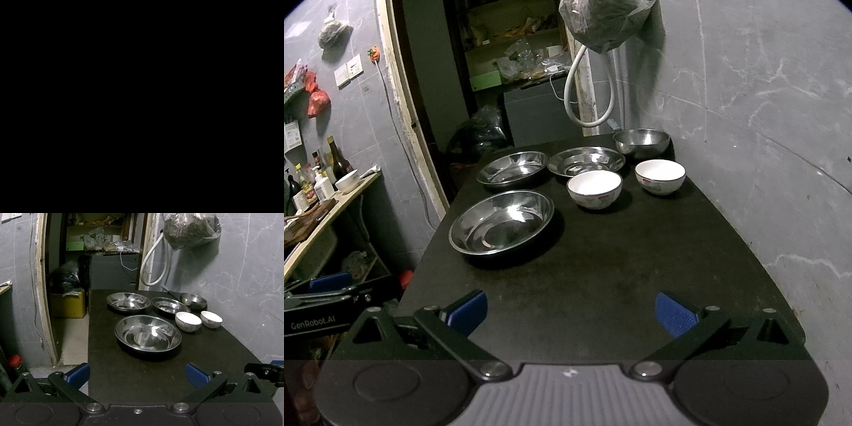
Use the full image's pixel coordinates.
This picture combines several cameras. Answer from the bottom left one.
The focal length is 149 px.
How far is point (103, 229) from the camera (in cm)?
172.9
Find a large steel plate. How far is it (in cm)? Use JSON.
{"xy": [148, 333], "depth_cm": 38.7}
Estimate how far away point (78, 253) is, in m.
1.774
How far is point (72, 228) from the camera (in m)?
1.573
